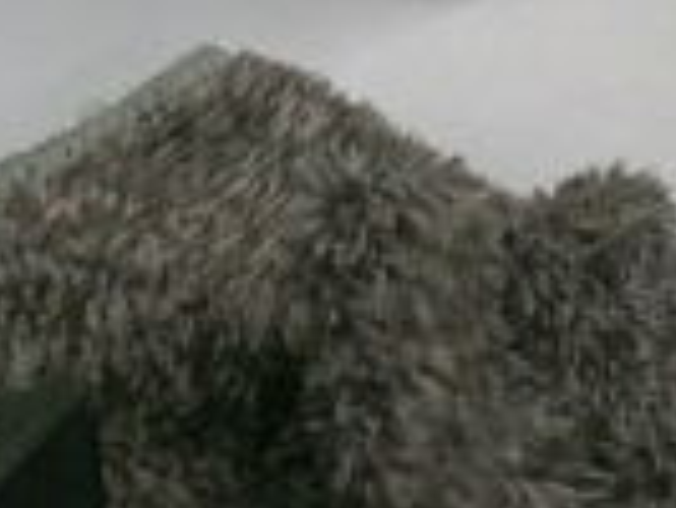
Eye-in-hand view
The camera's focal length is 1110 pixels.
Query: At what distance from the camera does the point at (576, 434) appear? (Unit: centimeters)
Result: It's roughly 13.3 cm from the lens.
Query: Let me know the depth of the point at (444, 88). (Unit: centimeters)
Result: Its depth is about 21.4 cm.
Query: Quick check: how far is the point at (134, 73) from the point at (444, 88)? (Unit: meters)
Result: Estimated: 0.057 m.
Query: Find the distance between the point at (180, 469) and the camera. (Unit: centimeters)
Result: The camera is 13.0 cm from the point at (180, 469).
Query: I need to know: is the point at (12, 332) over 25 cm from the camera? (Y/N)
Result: N
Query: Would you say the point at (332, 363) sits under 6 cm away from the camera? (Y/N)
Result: N
